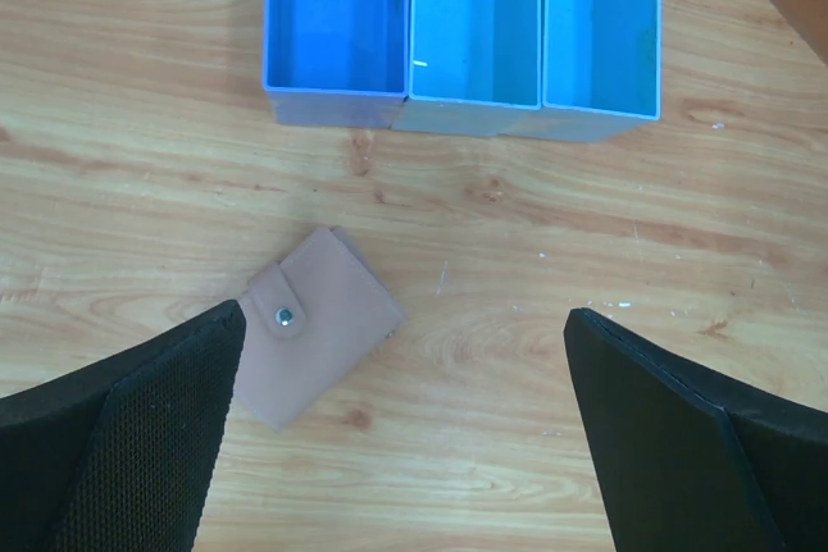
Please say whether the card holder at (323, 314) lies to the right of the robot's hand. No
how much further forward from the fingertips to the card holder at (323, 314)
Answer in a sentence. The card holder at (323, 314) lies ahead of the gripper tips, along the gripper axis, by 9.8 cm.
